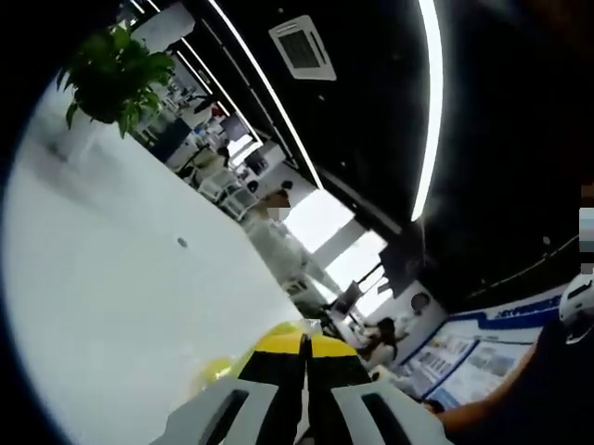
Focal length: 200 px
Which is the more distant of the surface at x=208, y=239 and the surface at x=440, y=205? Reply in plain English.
For the surface at x=208, y=239 versus the surface at x=440, y=205, the deeper object is the surface at x=440, y=205.
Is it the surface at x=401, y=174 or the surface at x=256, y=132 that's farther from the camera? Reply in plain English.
Of the surface at x=401, y=174 and the surface at x=256, y=132, the camera is farther from the surface at x=256, y=132.
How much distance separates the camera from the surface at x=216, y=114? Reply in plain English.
From the viewpoint of this photo, the surface at x=216, y=114 is 4.91 m away.
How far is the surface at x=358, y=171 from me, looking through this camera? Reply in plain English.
From the look of it, the surface at x=358, y=171 is 3.80 m from the camera.
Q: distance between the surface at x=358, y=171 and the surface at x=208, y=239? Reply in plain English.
The segment joining the surface at x=358, y=171 and the surface at x=208, y=239 has a length of 3.73 m.
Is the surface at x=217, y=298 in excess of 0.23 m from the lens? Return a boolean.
True
